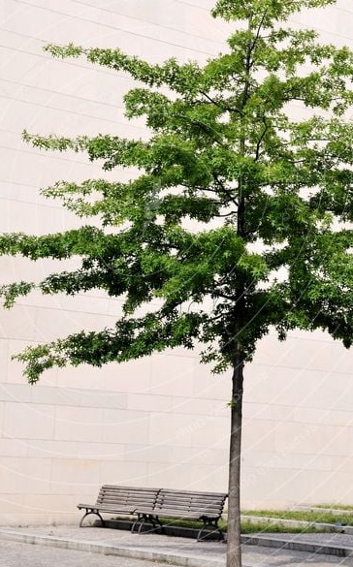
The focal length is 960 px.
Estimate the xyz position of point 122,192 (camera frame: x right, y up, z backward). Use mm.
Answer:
(-631, 1069, -11244)

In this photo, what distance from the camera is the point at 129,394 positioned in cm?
1816

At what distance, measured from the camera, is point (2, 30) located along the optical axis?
17.2 m

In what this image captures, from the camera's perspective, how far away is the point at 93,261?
1150cm

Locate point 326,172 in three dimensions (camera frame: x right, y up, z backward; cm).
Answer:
(176, 131, -1129)

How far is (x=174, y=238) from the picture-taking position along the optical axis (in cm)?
1054

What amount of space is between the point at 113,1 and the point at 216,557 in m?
11.2

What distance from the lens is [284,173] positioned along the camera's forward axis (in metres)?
10.4

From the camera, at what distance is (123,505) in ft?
54.0

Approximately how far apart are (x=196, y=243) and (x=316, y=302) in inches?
61.9

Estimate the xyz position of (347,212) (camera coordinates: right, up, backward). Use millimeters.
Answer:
(2058, 852, -11597)

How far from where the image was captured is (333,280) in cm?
1035

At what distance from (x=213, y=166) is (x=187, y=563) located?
15.9ft

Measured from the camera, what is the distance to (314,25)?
2195 cm

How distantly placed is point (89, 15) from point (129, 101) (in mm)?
8037

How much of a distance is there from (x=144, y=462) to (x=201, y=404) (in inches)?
65.9

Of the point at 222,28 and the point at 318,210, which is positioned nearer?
the point at 318,210

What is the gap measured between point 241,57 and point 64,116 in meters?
7.21

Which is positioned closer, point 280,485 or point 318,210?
point 318,210

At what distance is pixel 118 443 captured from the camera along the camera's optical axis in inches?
704
